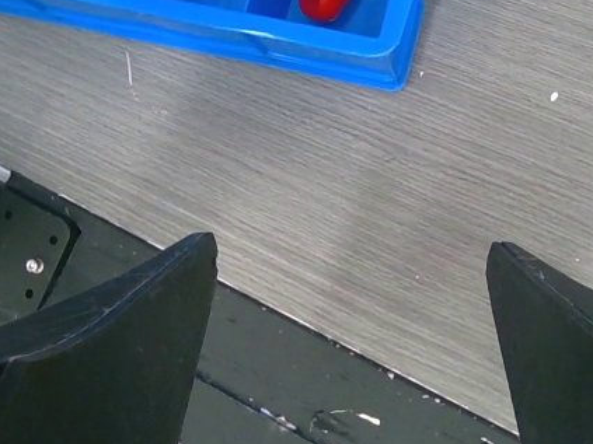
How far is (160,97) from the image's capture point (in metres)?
0.38

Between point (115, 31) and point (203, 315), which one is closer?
point (203, 315)

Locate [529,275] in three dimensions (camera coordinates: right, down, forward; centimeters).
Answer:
(5.0, 1.2, 11.3)

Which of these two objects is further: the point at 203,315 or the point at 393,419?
the point at 393,419

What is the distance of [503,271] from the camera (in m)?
0.13

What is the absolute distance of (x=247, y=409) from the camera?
0.35m

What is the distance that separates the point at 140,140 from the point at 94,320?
0.30 meters

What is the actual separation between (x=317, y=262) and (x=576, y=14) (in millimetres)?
217

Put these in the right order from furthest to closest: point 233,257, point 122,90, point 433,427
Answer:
point 122,90, point 233,257, point 433,427

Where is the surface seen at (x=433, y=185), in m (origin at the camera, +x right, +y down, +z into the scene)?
(0.083, -0.022, 0.325)

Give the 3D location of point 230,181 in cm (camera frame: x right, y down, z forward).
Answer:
(-4.2, -2.7, 36.3)

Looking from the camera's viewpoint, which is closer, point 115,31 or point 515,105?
point 515,105

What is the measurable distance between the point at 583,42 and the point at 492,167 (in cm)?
9.1

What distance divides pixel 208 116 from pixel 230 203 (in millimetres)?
60

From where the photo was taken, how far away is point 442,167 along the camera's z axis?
0.32m

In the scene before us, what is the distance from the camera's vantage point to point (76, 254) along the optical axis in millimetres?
393

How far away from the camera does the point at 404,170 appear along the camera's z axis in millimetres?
330

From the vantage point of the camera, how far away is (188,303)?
13.4 centimetres

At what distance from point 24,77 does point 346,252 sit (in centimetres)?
26.6

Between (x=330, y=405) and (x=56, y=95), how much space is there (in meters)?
0.28

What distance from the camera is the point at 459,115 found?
321mm

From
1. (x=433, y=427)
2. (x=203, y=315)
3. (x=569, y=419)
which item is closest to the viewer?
(x=569, y=419)

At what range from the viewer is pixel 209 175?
367 millimetres
